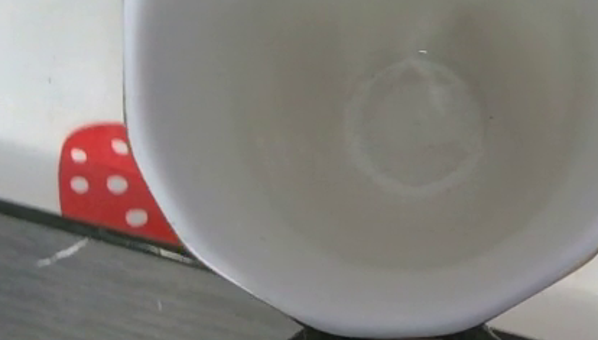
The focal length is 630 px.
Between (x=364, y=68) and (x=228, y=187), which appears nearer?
(x=228, y=187)

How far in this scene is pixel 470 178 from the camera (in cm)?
12.6

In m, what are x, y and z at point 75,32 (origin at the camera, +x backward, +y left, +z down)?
(-0.237, 0.075, -0.047)

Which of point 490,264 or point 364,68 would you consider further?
point 364,68

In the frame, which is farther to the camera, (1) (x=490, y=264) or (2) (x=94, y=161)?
(2) (x=94, y=161)

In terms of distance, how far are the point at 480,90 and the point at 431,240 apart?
0.04m

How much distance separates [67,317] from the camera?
262 mm

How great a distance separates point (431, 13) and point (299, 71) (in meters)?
0.03

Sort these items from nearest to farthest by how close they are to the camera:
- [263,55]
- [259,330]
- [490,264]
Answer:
[490,264], [263,55], [259,330]

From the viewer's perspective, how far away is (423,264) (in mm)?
103

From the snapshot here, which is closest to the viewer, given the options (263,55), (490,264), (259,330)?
(490,264)

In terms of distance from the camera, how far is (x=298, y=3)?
0.388 feet

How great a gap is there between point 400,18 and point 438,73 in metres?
0.01

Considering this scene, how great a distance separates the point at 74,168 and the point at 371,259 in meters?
0.17

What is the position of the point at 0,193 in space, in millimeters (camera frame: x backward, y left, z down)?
(-244, 104, 9)

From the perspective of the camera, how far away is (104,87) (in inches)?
9.32

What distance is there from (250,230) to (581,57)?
61 mm

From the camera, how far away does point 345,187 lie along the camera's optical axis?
0.13 meters

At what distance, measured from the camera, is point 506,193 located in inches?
4.43

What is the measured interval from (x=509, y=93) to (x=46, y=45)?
0.583 feet

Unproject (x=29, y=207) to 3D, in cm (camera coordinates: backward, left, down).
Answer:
(-24.0, 9.3, 1.4)

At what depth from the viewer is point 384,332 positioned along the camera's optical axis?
9.4cm

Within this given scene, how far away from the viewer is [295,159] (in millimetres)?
122
